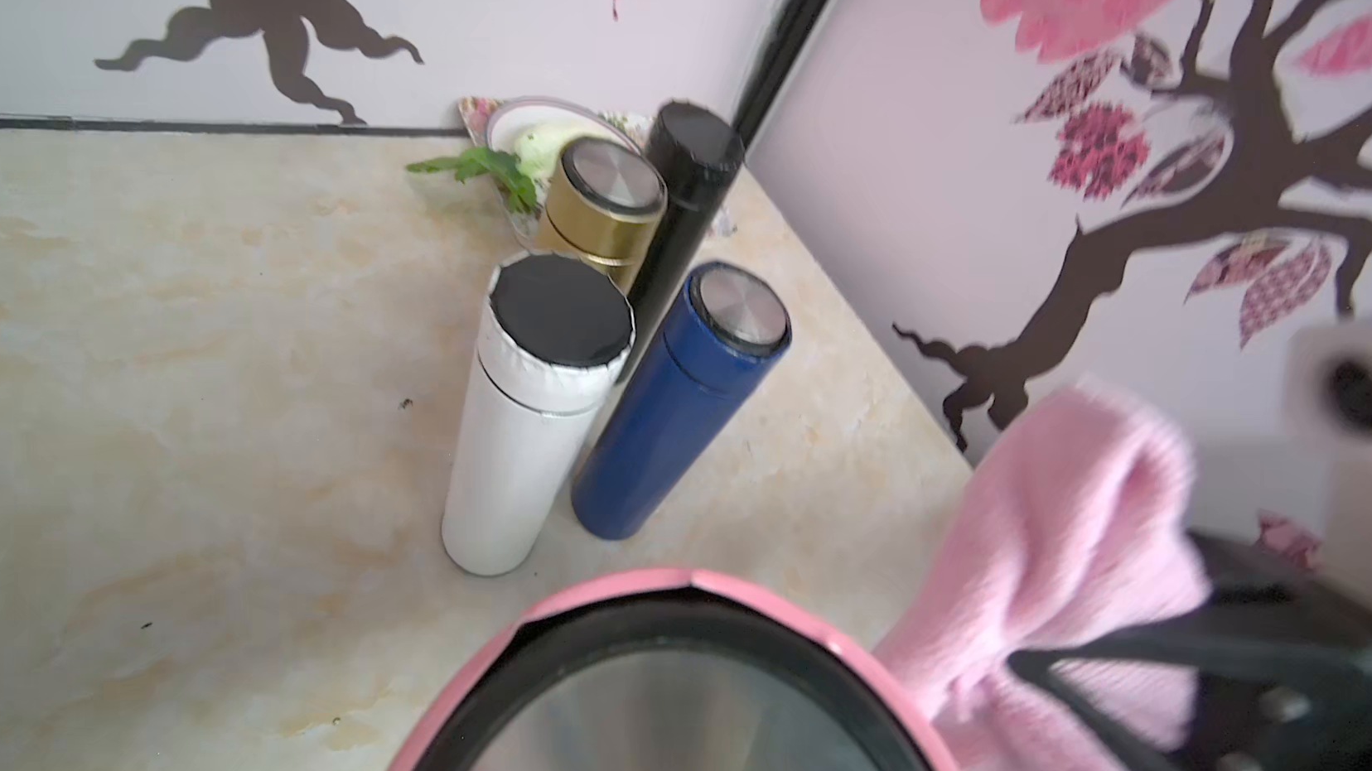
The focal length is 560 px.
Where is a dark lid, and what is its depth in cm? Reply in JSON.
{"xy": [559, 304], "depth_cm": 23.3}
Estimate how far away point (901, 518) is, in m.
0.586
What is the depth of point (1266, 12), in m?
0.466
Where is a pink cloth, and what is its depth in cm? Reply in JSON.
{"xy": [1067, 556], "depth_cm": 14.0}
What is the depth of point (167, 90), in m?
0.475
